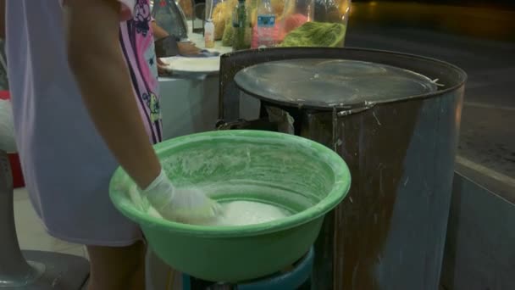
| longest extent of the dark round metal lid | 0.47 m |
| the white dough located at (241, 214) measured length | 0.27 m |
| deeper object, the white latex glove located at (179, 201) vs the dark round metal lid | the dark round metal lid |
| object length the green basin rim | 0.36 m |
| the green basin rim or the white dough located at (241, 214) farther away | the white dough |
